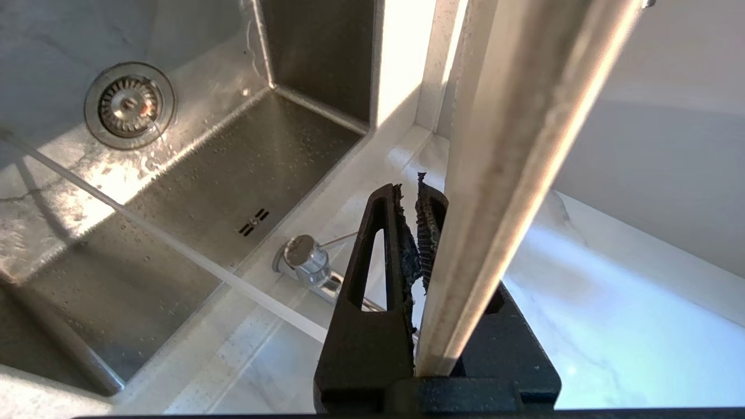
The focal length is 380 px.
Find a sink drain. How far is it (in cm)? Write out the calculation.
Pixel: (130, 100)
Edge pixels: (103, 142), (155, 68)
Size in the image = sqrt((155 - 103)^2 + (142 - 68)^2) = 90 px
Real size ≈ 11.3 cm
Distance from the camera = focal length * real size / size in the image = 380 * 11.3 / 90 = 47.7 cm
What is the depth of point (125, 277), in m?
0.470
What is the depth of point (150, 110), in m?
0.499
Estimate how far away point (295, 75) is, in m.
0.634
